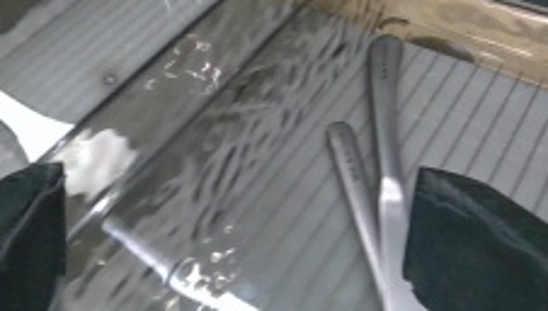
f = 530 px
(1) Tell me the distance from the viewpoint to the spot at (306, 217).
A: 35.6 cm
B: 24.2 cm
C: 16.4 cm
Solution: B: 24.2 cm
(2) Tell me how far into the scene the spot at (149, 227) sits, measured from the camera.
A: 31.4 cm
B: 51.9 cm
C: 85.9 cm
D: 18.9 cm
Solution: D: 18.9 cm
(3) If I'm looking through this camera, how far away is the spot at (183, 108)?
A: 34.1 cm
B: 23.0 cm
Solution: B: 23.0 cm
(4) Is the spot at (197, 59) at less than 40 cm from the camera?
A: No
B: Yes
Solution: B: Yes
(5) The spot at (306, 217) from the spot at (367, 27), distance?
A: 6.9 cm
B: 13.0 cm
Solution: B: 13.0 cm
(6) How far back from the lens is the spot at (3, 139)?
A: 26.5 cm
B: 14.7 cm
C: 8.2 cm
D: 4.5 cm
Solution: A: 26.5 cm
